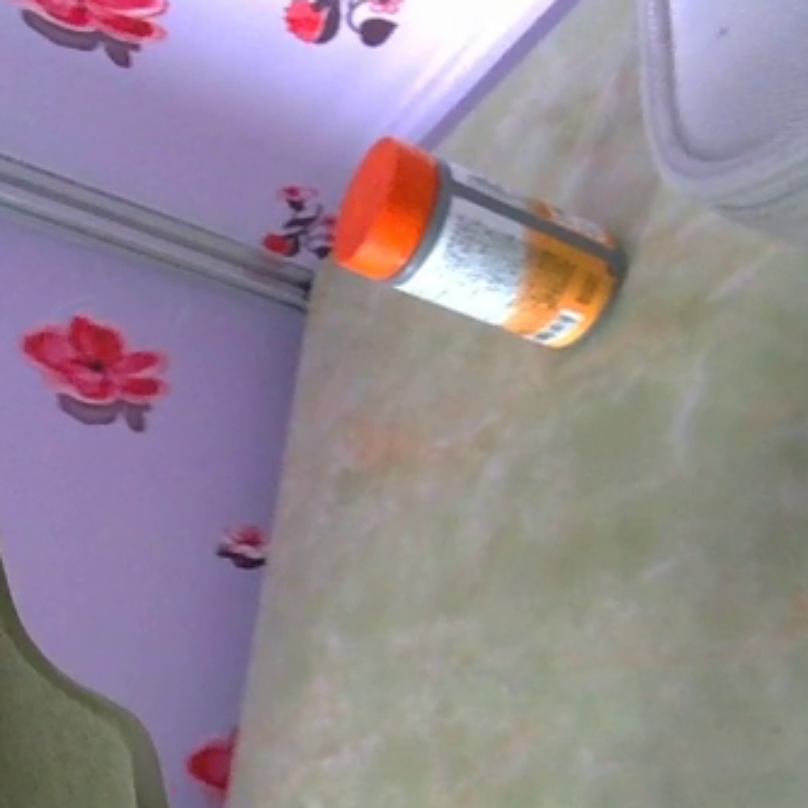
Query: Does the orange bottle measure wider than 30 mm across? True or false?
Result: True
Query: What does the orange bottle measure lengthwise? Use millimetres.
Result: 114
